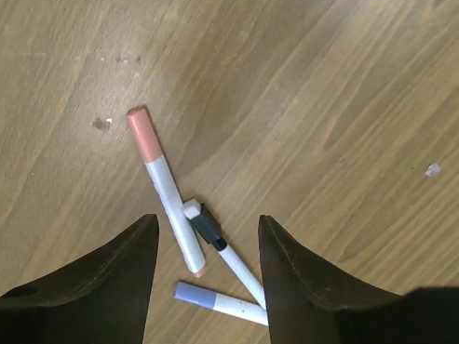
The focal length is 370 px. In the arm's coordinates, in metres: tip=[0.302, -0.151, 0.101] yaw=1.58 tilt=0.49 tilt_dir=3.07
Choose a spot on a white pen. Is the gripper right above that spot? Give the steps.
White pen: pixel (139, 118)
Going straight down, the gripper lands at: (207, 154)
Offset right in the picture: about -0.039 m
Offset up in the picture: about 0.025 m
Picture right, in the arm's axes = (cos(yaw), sin(yaw)) = (cos(1.58), sin(1.58)) = (-0.009, 1.000)
Picture up, in the arm's axes = (-sin(yaw), cos(yaw)) = (-1.000, -0.009)
Move = offset right * picture right + offset up * picture up = -0.039 * (-0.009, 1.000) + 0.025 * (-1.000, -0.009) = (-0.025, -0.039) m
New position = tip + move = (0.302, -0.151) + (-0.025, -0.039) = (0.277, -0.190) m
Length of the move = sqrt((-0.025)^2 + (-0.039)^2) = 0.046 m
Lined up (within 0.02 m)? 0.046 >= 0.02, so no
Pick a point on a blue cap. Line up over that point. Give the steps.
Blue cap: pixel (190, 293)
Going straight down, the gripper lands at: (207, 154)
Offset right in the picture: about -0.015 m
Offset up in the picture: about -0.105 m
Picture right, in the arm's axes = (cos(yaw), sin(yaw)) = (cos(1.58), sin(1.58)) = (-0.009, 1.000)
Picture up, in the arm's axes = (-sin(yaw), cos(yaw)) = (-1.000, -0.009)
Move = offset right * picture right + offset up * picture up = -0.015 * (-0.009, 1.000) + (-0.105) * (-1.000, -0.009) = (0.105, -0.014) m
New position = tip + move = (0.302, -0.151) + (0.105, -0.014) = (0.407, -0.165) m
Length of the move = sqrt(0.105^2 + (-0.014)^2) = 0.106 m
Lined up before the move (within 0.02 m)? 0.106 >= 0.02, so no
